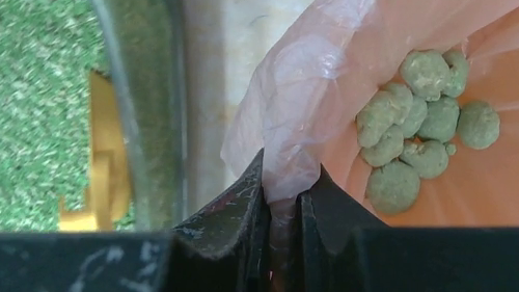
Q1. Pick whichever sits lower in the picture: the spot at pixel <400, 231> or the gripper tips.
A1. In the picture, the spot at pixel <400, 231> appears lower than the gripper tips.

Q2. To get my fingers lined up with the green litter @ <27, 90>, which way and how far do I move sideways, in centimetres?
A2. That's 21.3 cm left.

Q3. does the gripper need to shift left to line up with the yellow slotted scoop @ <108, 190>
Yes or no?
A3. Yes

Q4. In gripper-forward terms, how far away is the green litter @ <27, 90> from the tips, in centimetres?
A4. Close to 13.3 cm.

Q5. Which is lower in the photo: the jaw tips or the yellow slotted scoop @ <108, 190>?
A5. The yellow slotted scoop @ <108, 190> is lower in the photo.

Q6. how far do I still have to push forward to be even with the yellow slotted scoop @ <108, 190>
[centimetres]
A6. That'd be 4.1 cm.

